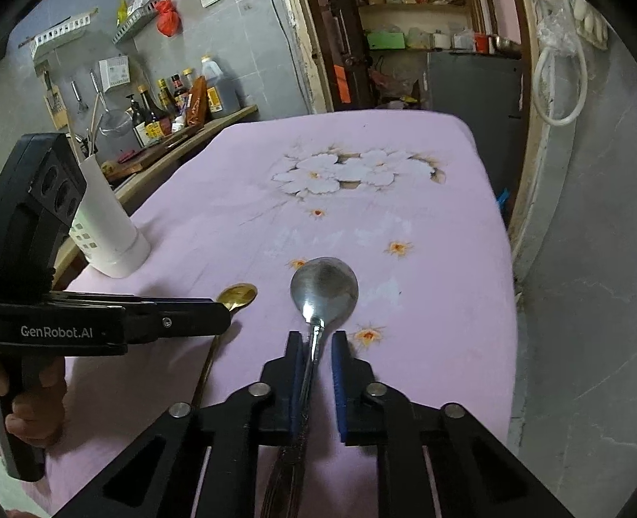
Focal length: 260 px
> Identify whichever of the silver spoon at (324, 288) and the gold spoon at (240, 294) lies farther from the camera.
The more distant is the gold spoon.
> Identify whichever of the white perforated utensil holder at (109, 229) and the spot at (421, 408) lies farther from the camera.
The more distant is the white perforated utensil holder at (109, 229).
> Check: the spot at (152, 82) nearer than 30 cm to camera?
No.
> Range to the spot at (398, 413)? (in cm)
It's 6.5 cm away.
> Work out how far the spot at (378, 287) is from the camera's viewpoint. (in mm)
The depth is 144 mm.
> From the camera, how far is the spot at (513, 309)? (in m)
Somewhere near 0.122 m.
